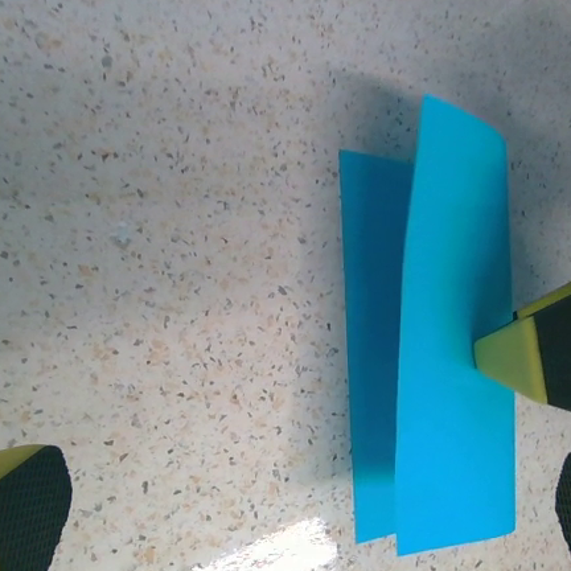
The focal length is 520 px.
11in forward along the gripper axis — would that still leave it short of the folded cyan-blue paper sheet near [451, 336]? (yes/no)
no
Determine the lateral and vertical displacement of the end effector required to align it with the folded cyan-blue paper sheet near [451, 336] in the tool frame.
right: 62mm and down: 53mm
